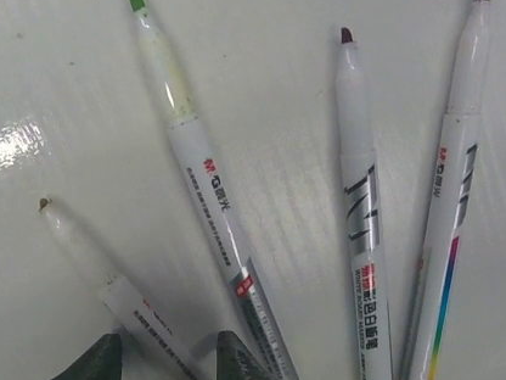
Q: Looking at the image, is the pen at [457, 150] situated on the gripper's left or right?
A: right
